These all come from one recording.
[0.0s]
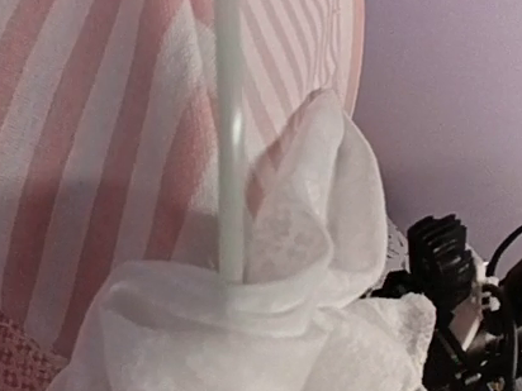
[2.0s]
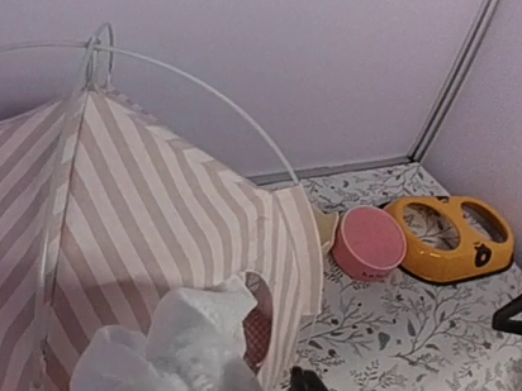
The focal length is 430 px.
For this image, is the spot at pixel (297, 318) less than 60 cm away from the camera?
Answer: Yes
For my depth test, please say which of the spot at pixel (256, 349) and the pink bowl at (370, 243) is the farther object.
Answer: The pink bowl at (370, 243)
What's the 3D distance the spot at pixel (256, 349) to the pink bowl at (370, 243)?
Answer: 34.8 cm
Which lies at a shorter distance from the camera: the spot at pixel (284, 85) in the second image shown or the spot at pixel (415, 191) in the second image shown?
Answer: The spot at pixel (284, 85) in the second image shown
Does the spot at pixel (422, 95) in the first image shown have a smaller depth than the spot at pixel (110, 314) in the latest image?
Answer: No
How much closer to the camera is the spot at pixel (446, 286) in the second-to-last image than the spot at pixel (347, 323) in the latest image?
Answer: 39.4 cm
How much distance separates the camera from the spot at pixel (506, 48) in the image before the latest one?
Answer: 70.1 cm
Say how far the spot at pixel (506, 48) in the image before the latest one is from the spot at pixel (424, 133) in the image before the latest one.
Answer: 24.3 cm
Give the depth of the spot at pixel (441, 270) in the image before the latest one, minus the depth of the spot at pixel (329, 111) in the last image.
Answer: -60.4 cm
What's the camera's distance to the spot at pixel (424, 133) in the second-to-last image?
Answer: 83.6 cm
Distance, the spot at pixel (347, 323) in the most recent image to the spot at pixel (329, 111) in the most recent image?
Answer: 39.7 cm
